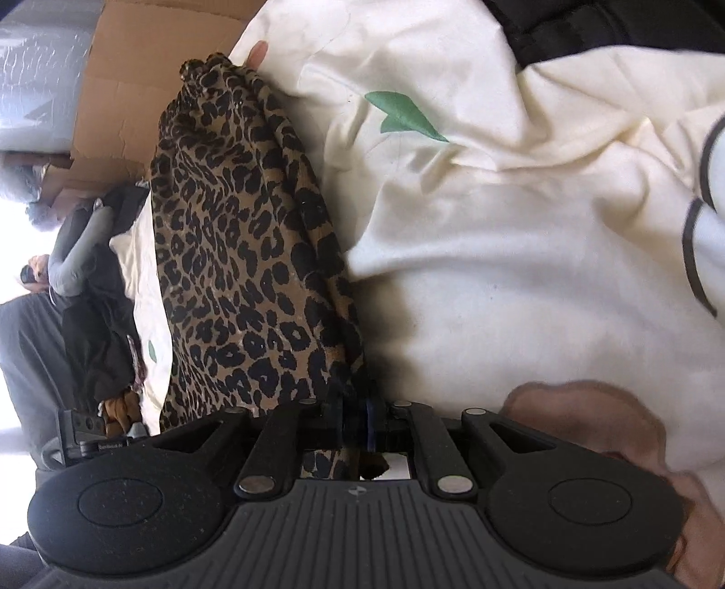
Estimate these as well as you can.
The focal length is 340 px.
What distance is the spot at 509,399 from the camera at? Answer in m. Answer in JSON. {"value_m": 0.12}
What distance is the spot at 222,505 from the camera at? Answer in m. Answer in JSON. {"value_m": 0.05}
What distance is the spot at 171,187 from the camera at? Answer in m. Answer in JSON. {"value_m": 0.29}
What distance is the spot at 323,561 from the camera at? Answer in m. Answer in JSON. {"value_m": 0.04}
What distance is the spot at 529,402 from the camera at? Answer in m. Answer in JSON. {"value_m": 0.11}
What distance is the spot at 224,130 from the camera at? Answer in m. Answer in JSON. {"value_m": 0.21}
